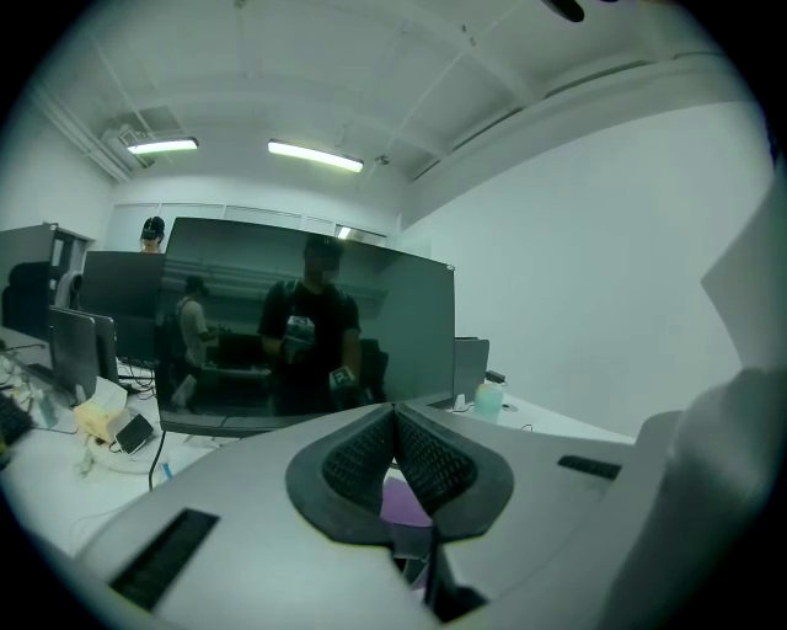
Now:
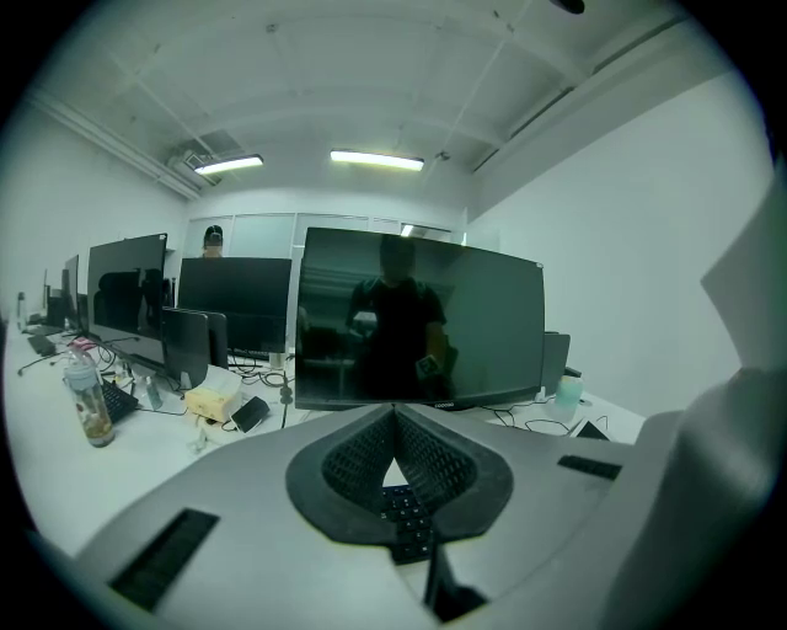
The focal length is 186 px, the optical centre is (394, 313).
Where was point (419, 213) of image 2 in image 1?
[354, 215]
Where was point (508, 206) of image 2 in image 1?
[441, 215]
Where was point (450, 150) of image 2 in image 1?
[391, 155]
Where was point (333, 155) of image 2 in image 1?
[271, 147]
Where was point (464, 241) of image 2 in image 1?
[398, 247]
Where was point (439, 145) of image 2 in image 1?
[380, 149]
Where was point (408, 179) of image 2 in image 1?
[346, 179]
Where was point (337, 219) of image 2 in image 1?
[267, 215]
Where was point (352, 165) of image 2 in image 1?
[289, 159]
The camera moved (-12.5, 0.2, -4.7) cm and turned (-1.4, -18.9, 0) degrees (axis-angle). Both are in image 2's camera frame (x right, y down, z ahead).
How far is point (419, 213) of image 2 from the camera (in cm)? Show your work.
In image 1: (354, 215)
Lens distortion: small
Corrected for the turn = (354, 215) rotated by (1.4, 18.9, 0) degrees = (416, 211)
Parallax in x = 416 - 419 = -3 px, too small to triangulate
Depth by eye ≈ 303.7 cm
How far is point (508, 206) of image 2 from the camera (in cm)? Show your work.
In image 1: (441, 215)
Lens distortion: too large to triangulate
Depth by eye ≈ 215.7 cm
